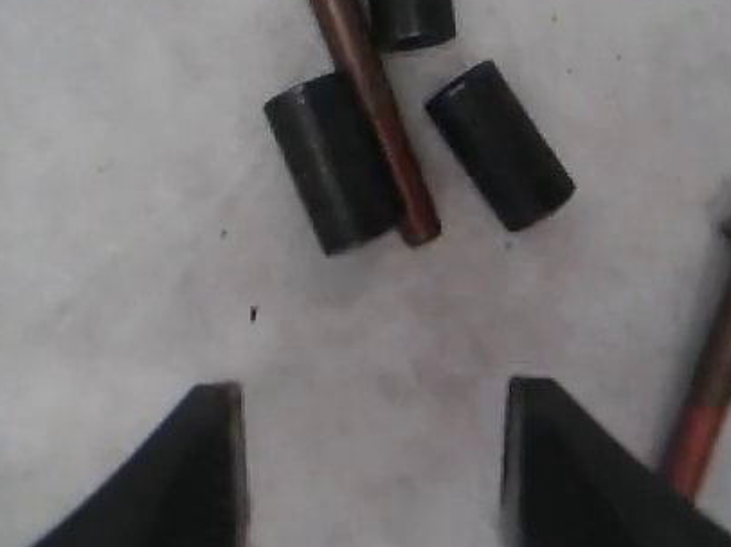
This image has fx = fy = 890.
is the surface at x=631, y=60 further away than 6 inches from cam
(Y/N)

Y

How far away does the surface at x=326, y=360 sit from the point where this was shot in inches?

8.2

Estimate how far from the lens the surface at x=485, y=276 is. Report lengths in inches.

8.6

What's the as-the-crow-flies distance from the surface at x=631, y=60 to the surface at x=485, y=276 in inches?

2.8

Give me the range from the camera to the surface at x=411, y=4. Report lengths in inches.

7.8

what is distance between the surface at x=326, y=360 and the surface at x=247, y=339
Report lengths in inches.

0.8

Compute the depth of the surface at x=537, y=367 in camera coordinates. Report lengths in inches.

8.7

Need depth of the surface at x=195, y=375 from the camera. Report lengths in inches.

7.9

